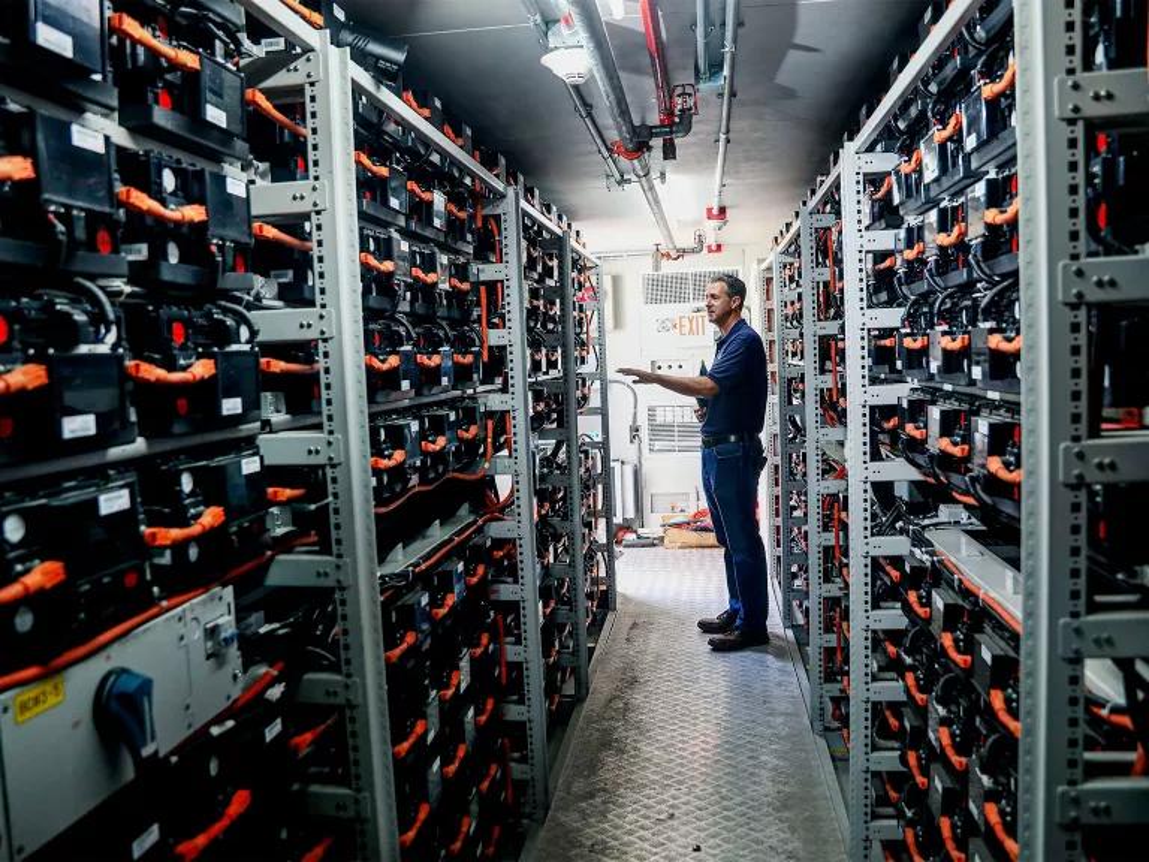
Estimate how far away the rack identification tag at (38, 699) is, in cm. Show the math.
Opposite edges: (12, 712), (65, 685)
True size ~ 8.0 cm
Apparent size = sqrt((65 - 12)**2 + (712 - 685)**2) = 59 px
Focal length ~ 860 px
Depth = focal length * true size / apparent size = 860 * 8.0 / 59 = 116.6 cm
